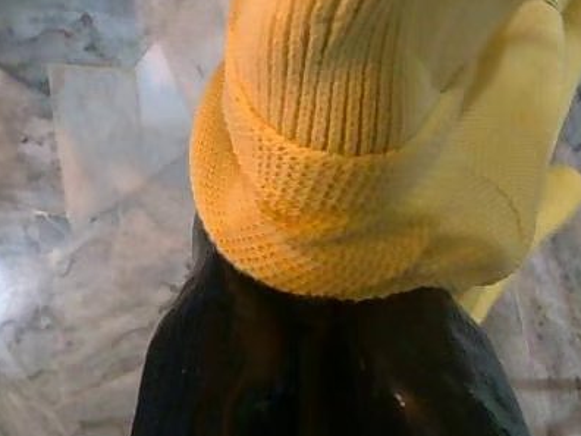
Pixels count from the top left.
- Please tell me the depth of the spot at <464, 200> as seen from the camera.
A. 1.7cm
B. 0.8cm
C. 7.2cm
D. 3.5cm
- C. 7.2cm
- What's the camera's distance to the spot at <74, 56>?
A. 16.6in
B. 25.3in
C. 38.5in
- C. 38.5in
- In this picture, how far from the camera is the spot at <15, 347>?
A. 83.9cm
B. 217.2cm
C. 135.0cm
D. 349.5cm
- C. 135.0cm
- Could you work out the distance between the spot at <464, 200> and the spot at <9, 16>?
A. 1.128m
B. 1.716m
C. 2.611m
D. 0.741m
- A. 1.128m
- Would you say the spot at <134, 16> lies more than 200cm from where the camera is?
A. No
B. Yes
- A. No
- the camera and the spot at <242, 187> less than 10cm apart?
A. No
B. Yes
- B. Yes
